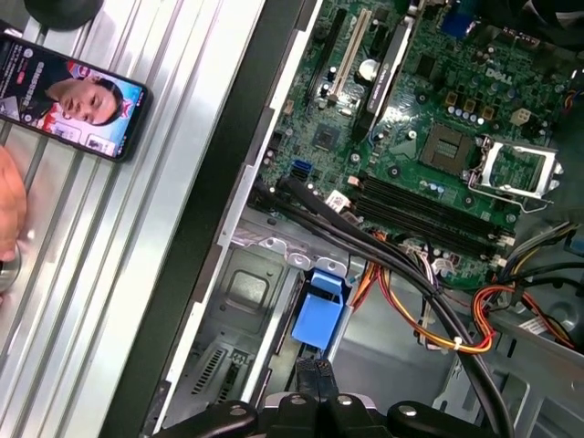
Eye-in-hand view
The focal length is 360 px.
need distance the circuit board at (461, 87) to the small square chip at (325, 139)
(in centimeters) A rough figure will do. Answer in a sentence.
From the circuit board at (461, 87) to the small square chip at (325, 139) it is 14 cm.
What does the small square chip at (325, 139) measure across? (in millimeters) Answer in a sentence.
From the image, the width of the small square chip at (325, 139) is estimated at 22 mm.
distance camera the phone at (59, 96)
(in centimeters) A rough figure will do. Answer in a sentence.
The phone at (59, 96) has a depth from the camera of 34 cm.
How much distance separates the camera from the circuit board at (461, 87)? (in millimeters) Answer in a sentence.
The distance between the lens and the circuit board at (461, 87) is 337 mm.
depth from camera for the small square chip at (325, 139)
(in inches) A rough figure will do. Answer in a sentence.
The small square chip at (325, 139) is at a depth of 13 in.
